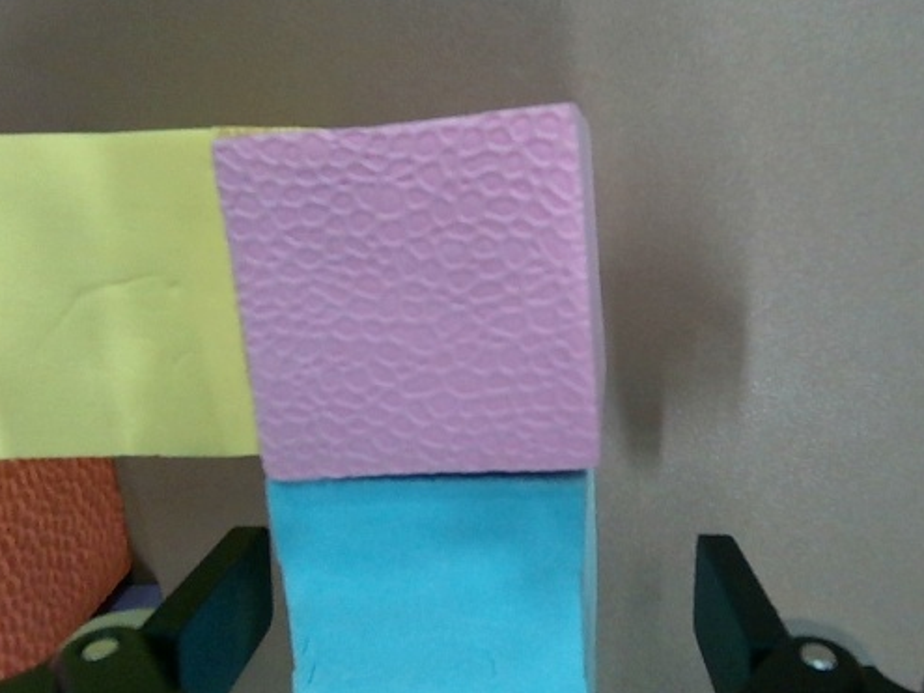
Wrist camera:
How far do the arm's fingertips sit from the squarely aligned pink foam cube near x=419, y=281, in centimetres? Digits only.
8.2

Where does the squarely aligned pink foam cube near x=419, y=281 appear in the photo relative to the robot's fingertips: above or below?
above

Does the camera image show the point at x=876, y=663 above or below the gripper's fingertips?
below

